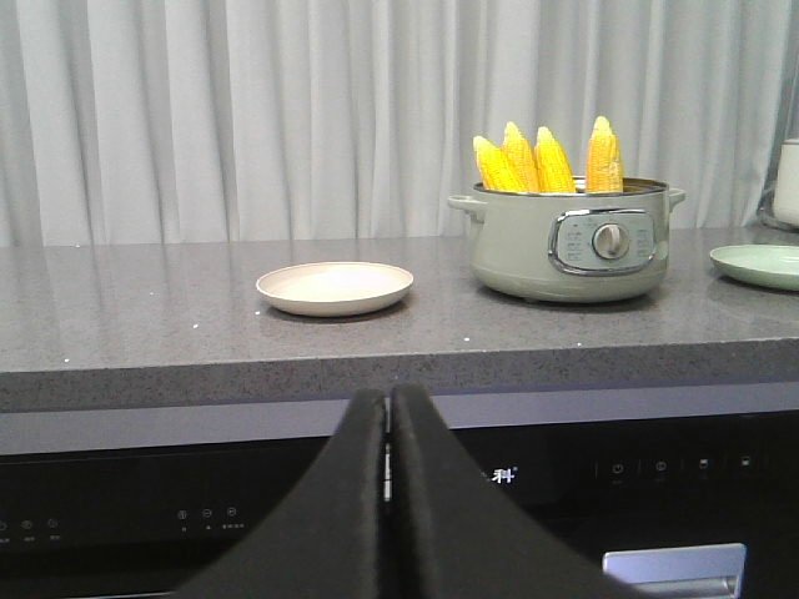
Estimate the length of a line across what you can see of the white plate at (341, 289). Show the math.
Physical span ≈ 18.4 cm
Edges: (259, 289), (408, 289)
Apparent span = 408 - 259 = 149 px
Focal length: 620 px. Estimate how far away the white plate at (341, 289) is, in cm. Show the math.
Depth = focal length · physical span / apparent span = 620 · 18.4 / 149 = 76.6 cm
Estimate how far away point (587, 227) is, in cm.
67.2
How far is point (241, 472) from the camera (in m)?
0.613
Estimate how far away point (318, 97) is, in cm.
112.0
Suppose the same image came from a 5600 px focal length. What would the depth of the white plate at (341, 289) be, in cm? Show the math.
Depth = focal length · physical span / apparent span = 5600 · 18.4 / 149 = 691.5 cm
